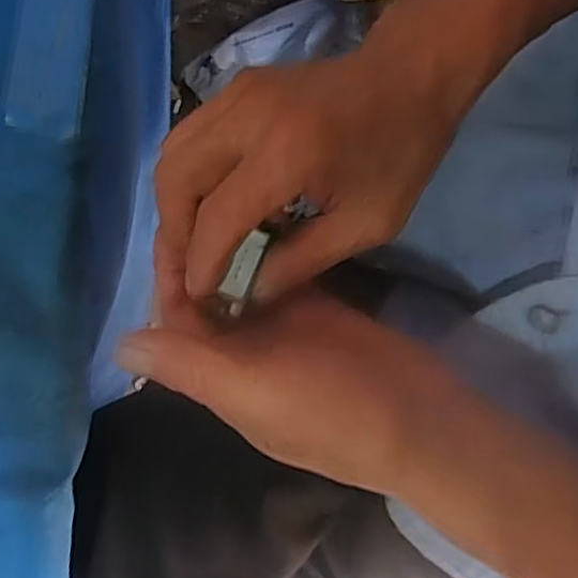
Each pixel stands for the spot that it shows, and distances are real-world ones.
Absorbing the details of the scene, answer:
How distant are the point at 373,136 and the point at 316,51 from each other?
797 mm

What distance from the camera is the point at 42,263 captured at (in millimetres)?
315

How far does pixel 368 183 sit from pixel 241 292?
0.073m

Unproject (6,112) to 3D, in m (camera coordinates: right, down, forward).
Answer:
(-0.154, -0.096, 0.321)

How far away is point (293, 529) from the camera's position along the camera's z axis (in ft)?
1.249

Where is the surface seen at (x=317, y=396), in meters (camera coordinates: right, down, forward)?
(0.008, 0.037, 0.241)

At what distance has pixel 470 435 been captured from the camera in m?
0.257

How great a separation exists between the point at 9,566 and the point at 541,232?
0.302 m

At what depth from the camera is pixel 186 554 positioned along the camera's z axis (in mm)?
350

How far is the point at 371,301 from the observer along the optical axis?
38.7 cm

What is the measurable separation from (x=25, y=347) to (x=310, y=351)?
146mm

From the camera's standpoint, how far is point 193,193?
261mm

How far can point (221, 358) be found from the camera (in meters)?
0.249

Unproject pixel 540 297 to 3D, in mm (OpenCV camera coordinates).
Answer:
(113, 1, 323)

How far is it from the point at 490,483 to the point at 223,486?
16.8 centimetres

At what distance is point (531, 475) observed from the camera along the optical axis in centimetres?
25.9

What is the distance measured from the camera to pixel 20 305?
309 millimetres
